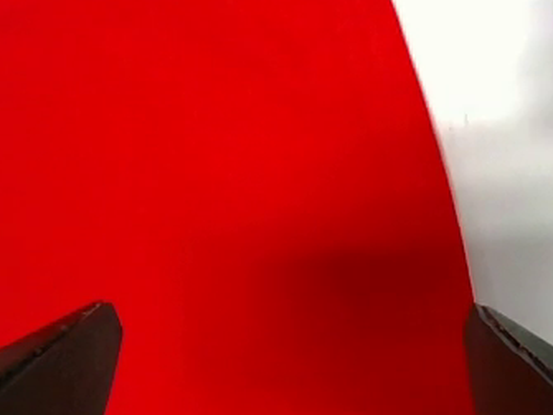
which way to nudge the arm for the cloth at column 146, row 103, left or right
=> Left.
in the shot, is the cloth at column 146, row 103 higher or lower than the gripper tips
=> Higher.
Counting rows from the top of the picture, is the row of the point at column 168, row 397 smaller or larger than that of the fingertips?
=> Larger.
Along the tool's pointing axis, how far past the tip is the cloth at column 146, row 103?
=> Approximately 11.0 cm.
